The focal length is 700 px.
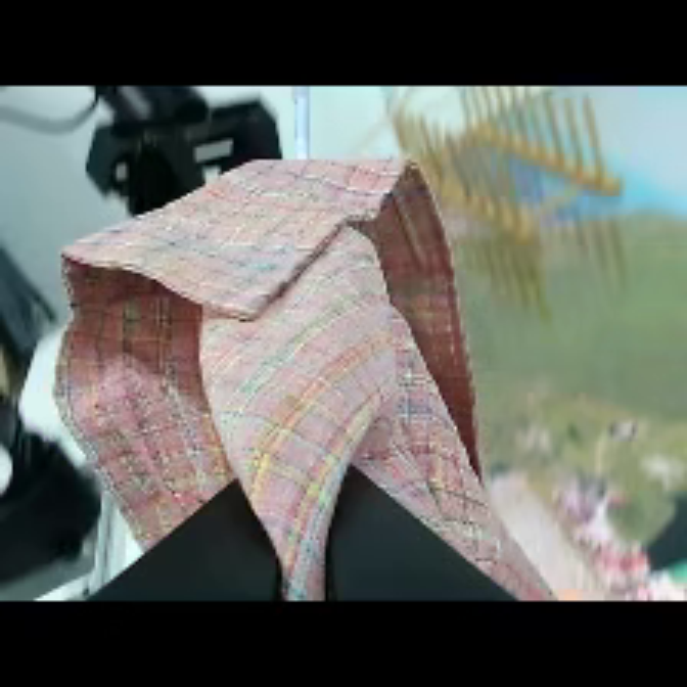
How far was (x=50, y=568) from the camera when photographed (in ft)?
2.221

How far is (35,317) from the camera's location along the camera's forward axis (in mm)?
1076

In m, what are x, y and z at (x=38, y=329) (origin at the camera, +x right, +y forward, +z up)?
(-0.398, 1.077, 0.079)

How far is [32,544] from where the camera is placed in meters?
0.667

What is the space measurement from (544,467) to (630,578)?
10.9cm

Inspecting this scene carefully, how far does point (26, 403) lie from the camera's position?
3.192 ft

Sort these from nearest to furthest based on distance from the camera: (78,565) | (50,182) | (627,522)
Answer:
1. (627,522)
2. (78,565)
3. (50,182)

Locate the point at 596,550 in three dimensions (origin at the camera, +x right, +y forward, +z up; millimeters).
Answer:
(186, 439, -106)

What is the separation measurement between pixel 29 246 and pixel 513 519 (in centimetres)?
82.6

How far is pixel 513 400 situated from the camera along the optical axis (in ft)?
1.891

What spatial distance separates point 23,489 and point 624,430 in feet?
1.674

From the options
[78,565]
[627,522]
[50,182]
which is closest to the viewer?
[627,522]

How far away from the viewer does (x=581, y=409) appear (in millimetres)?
534

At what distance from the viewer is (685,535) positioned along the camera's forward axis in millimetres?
421

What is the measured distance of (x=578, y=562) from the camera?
438 millimetres

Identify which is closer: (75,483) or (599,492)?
(599,492)

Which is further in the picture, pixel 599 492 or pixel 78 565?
pixel 78 565

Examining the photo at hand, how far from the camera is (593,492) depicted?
0.473m

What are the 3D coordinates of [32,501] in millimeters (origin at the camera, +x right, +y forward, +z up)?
(-245, 648, -111)

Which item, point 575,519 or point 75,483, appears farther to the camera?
point 75,483

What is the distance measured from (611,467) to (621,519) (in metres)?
0.046

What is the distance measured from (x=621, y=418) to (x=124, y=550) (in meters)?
0.440

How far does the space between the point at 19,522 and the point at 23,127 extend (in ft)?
1.851
